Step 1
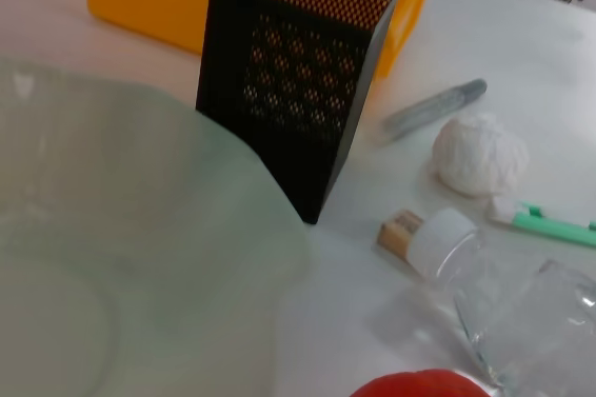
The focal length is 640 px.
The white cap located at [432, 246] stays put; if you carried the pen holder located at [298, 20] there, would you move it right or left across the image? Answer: Right.
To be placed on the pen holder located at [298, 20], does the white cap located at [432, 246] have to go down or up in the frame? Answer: Up.
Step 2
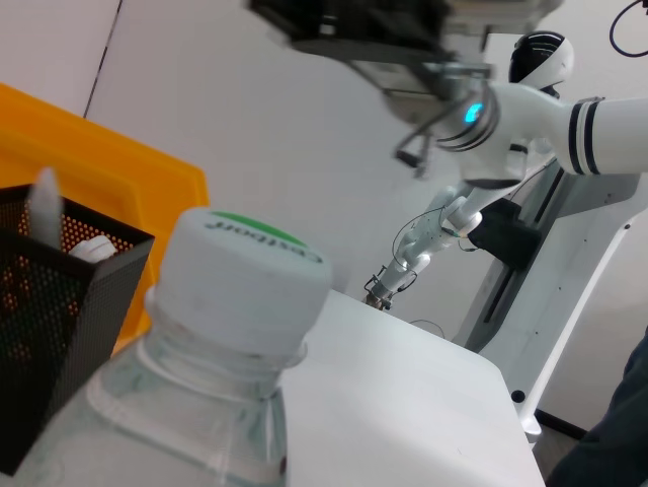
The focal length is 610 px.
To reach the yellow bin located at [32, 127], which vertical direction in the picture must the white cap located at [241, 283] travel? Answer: Up.
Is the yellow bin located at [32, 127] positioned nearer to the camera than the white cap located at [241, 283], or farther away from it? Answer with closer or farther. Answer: Farther.
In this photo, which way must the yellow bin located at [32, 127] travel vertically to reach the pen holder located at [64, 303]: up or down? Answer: Down.
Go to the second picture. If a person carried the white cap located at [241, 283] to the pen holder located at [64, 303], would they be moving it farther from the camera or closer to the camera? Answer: Farther.
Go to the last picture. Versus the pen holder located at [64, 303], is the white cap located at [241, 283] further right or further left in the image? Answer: Right.
